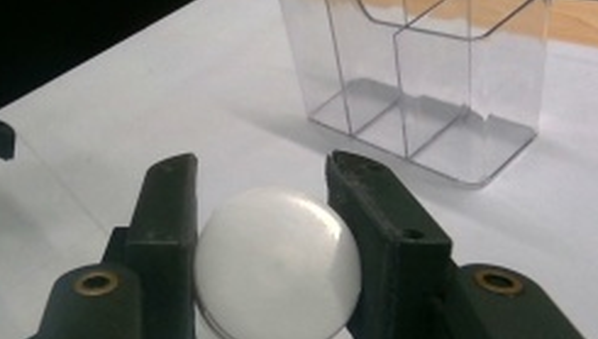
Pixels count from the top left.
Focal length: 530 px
Measured from the camera, is pixel (589, 225) farther than pixel (42, 186)? Return a boolean.

false

Distance of pixel (18, 35) from the lens?

approx. 32.4 inches

Pixel (299, 279) — depth?

approx. 3.2 inches

How far back from the lens is pixel (364, 147)?

approx. 12.9 inches

What's nearer the camera in this picture, pixel (494, 115) or pixel (416, 213)?

pixel (416, 213)

